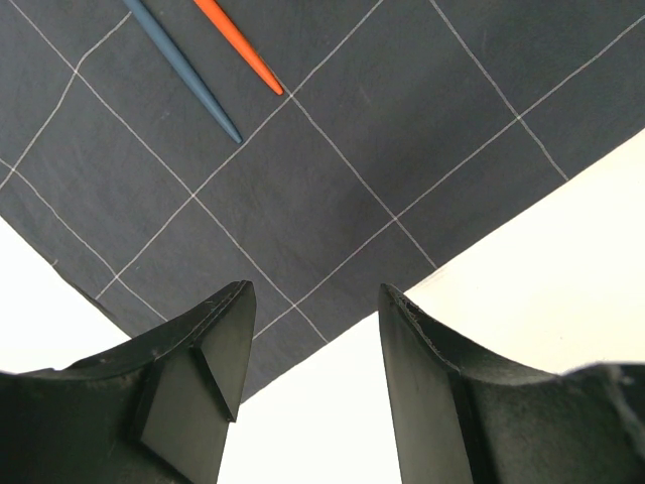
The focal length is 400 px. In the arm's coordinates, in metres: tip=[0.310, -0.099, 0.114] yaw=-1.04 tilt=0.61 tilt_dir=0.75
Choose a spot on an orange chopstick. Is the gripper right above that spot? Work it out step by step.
Orange chopstick: at (265, 73)
Going straight down, the gripper lands at: (346, 225)
Gap right in the image ≈ -0.047 m
Gap up in the image ≈ 0.087 m
Image right, in the arm's axes = (cos(yaw), sin(yaw)) = (cos(-1.04), sin(-1.04)) = (0.506, -0.862)
Image up, in the arm's axes = (-sin(yaw), cos(yaw)) = (0.862, 0.506)
Move = gap right × image right + gap up × image up = -0.047 × (0.506, -0.862) + 0.087 × (0.862, 0.506) = (0.051, 0.085) m
Target = tip + move = (0.310, -0.099) + (0.051, 0.085) = (0.361, -0.014) m
Distance to move = √(0.051² + 0.085²) = 0.099 m
Lined up (within 0.02 m)? 0.099 ≥ 0.02, so no
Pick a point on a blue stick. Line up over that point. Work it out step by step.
Blue stick: at (151, 25)
Going straight down, the gripper lands at: (346, 225)
Gap right in the image ≈ -0.113 m
Gap up in the image ≈ 0.114 m
Image right, in the arm's axes = (cos(yaw), sin(yaw)) = (cos(-1.04), sin(-1.04)) = (0.506, -0.862)
Image up, in the arm's axes = (-sin(yaw), cos(yaw)) = (0.862, 0.506)
Move = gap right × image right + gap up × image up = -0.113 × (0.506, -0.862) + 0.114 × (0.862, 0.506) = (0.041, 0.155) m
Target = tip + move = (0.310, -0.099) + (0.041, 0.155) = (0.351, 0.056) m
Distance to move = √(0.041² + 0.155²) = 0.160 m
Lined up to begin with (within 0.02 m)? 0.160 ≥ 0.02, so no
